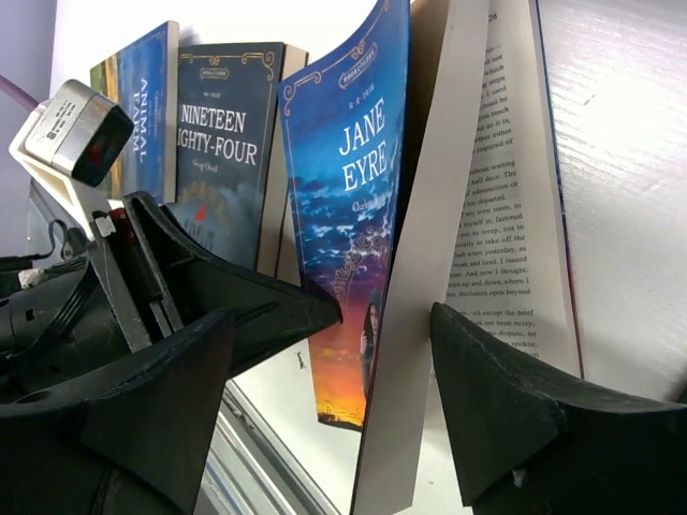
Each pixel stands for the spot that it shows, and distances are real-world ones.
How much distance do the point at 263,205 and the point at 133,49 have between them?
22.8 cm

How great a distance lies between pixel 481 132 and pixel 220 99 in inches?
7.38

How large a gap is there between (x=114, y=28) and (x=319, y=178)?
1.176 feet

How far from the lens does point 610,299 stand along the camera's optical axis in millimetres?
173

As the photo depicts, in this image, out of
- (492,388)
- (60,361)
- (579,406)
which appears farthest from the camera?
(60,361)

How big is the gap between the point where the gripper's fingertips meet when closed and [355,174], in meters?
0.09

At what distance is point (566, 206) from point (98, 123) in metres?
0.22

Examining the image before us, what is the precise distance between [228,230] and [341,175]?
122 millimetres

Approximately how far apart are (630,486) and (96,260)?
20.5 centimetres

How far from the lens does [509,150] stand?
0.638 ft

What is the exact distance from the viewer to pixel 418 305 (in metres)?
0.17

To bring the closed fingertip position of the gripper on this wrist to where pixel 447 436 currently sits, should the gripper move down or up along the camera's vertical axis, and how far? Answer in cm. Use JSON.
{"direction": "down", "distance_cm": 7.6}

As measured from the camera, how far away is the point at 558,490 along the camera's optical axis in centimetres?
6.3

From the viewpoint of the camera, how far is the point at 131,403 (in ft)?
0.25

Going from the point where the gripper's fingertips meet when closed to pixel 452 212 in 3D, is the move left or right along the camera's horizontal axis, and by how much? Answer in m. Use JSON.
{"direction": "right", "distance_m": 0.048}

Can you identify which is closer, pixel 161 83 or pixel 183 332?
pixel 183 332

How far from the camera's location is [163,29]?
13.06 inches

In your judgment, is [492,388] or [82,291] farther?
[82,291]

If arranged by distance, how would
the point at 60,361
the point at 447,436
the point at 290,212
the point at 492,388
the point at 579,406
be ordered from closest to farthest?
1. the point at 579,406
2. the point at 492,388
3. the point at 60,361
4. the point at 447,436
5. the point at 290,212

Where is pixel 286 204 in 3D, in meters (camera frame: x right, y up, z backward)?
(-0.041, 0.039, -0.289)

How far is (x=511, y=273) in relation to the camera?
0.653 ft

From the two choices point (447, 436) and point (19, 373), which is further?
point (447, 436)

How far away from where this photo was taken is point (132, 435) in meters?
0.08

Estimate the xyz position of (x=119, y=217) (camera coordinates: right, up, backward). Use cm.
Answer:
(-10.7, 2.1, -20.0)

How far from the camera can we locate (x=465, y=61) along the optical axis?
15.4cm

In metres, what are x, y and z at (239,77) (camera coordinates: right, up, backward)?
(-0.070, 0.122, -0.281)

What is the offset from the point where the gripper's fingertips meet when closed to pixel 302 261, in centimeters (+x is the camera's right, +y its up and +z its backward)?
(-2.0, 1.9, -10.2)
